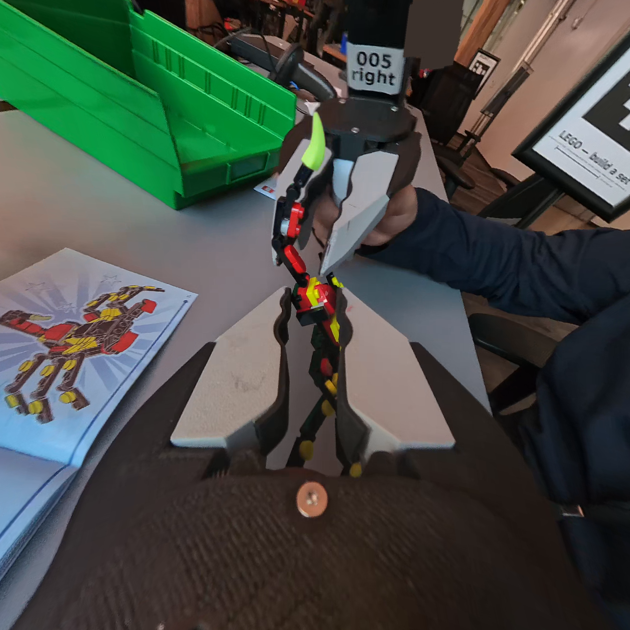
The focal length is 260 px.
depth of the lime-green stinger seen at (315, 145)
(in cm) 11.8 cm.
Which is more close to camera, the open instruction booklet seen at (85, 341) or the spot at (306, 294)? The spot at (306, 294).
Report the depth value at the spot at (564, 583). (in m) 0.043 m.
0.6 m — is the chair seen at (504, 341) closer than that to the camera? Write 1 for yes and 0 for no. 1
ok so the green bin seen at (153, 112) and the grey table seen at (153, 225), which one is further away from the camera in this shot The grey table.
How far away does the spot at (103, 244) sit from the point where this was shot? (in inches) 8.7 in.
